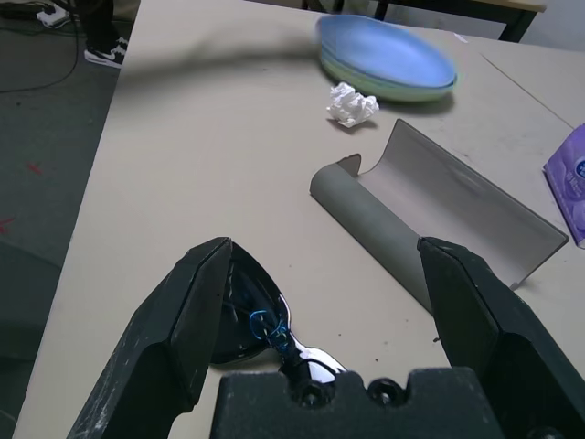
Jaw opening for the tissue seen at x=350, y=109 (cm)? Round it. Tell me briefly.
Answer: Roughly 5cm.
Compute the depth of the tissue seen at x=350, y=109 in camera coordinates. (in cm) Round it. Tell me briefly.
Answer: Somewhere near 36cm.
